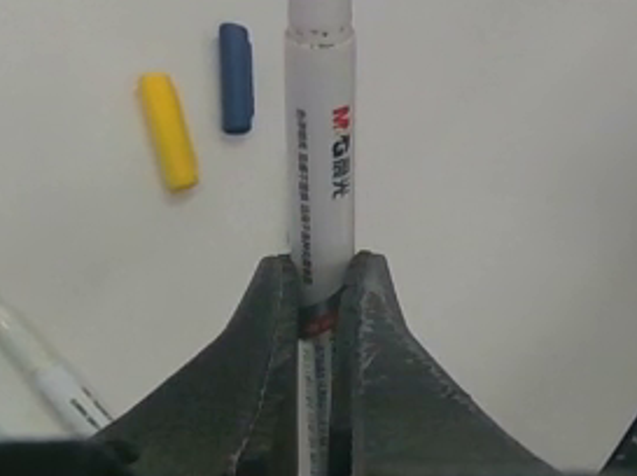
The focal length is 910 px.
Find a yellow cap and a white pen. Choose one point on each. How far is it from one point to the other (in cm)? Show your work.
Yellow cap: at (157, 89), depth ≈ 31.9 cm
White pen: at (323, 38), depth ≈ 12.2 cm
Difference across the image ≈ 7.0 cm
Depth difference = 31.9 - 12.2 = 19.7 cm
Distance = √(difference across the image² + depth difference²) = √(7.0² + 19.7²) = 20.9 cm
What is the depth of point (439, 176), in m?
0.394
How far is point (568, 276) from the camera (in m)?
0.419
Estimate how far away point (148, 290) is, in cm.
30.1
